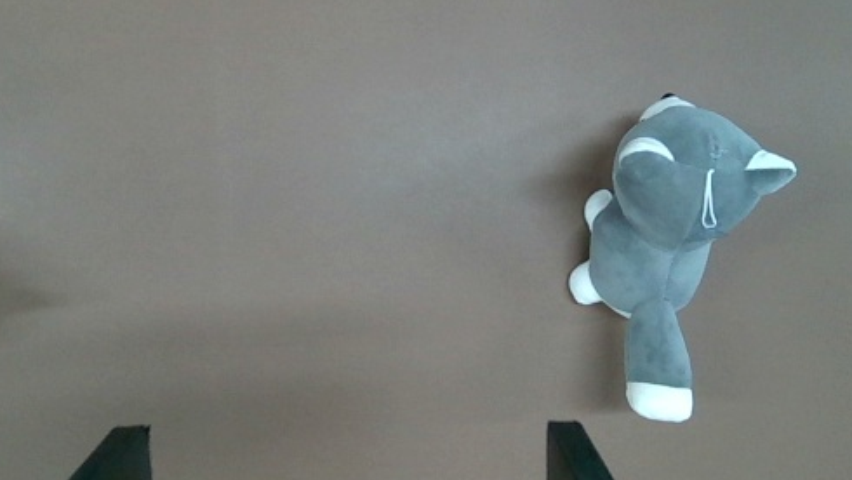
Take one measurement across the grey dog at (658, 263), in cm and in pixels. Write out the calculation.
Real span ≈ 21.1 cm
Edges: (624, 343), (722, 116)
Span in pixels = √((722 - 624)² + (343 - 116)²) = 247 px
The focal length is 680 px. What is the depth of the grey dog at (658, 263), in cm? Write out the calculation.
Depth = focal length · real span / span in pixels = 680 · 21.1 / 247 = 58.1 cm
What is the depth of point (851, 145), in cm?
67.3
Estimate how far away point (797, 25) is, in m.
0.68
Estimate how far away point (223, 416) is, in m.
0.65
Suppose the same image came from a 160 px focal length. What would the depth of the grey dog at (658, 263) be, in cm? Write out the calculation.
Depth = focal length · real span / span in pixels = 160 · 21.1 / 247 = 13.7 cm
